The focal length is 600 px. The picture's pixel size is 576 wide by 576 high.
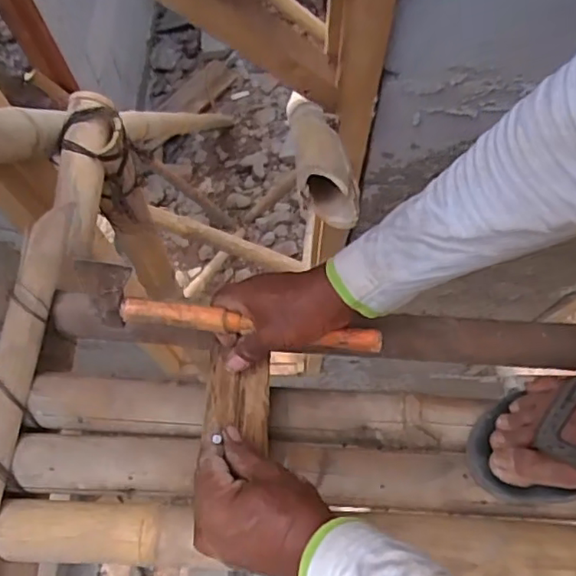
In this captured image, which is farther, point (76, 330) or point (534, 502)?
point (76, 330)

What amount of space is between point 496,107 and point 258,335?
0.350 m

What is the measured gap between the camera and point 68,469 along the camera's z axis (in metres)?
0.553

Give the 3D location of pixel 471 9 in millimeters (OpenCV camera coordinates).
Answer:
(154, -234, 504)

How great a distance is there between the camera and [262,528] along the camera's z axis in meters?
0.392

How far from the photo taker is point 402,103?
2.017 feet

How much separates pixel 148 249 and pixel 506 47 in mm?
779

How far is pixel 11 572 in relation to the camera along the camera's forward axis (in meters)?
0.561

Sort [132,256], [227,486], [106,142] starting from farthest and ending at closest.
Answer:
1. [132,256]
2. [106,142]
3. [227,486]

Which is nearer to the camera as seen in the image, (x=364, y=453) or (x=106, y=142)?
(x=364, y=453)

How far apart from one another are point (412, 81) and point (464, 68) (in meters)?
0.049

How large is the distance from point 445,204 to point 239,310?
208mm

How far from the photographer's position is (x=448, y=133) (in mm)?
668

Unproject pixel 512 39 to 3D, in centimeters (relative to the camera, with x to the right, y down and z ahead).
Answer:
(20.1, -22.2, 53.5)

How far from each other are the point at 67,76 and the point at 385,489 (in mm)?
2183

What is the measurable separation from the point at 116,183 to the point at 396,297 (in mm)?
488

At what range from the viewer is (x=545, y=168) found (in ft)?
1.185

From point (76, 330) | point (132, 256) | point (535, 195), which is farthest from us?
point (132, 256)

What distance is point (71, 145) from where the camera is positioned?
76.2 cm

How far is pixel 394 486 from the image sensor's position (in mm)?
545

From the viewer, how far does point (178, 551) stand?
1.718 feet

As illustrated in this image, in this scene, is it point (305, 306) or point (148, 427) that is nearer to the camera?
point (305, 306)

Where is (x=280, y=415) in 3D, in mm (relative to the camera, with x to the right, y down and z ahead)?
(-7, 124, 574)
